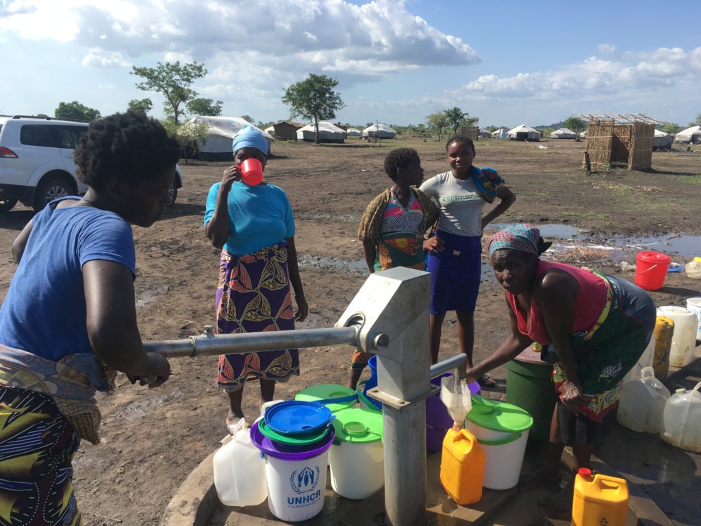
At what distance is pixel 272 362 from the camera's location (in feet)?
10.4

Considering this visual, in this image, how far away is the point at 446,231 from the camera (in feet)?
12.8

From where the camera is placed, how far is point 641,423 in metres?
3.35

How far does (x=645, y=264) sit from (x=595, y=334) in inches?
172

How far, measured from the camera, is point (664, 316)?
13.3ft

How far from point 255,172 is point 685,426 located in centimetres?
289

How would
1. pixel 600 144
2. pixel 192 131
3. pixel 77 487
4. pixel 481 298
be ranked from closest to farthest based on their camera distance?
1. pixel 77 487
2. pixel 481 298
3. pixel 600 144
4. pixel 192 131

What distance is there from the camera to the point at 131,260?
1.41 metres

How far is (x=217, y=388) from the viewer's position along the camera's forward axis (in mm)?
3953

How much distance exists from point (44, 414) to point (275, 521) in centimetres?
123

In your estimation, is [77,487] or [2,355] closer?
[2,355]

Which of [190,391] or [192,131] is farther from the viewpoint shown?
[192,131]

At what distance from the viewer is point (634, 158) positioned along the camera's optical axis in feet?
65.7

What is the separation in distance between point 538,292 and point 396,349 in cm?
83

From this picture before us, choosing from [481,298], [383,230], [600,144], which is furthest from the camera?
[600,144]

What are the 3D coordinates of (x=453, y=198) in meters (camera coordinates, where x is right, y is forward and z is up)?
(0.75, 3.87, 0.46)

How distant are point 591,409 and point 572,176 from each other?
18.3 metres

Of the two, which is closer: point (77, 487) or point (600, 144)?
point (77, 487)

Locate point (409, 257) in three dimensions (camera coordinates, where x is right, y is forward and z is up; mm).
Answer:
(408, 3678, 40)

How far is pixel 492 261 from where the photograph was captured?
2.36 m

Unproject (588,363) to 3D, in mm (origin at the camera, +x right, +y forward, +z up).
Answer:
(1109, 2486, -468)

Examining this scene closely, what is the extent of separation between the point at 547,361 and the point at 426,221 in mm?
1515

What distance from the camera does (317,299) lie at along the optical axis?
6.01 meters
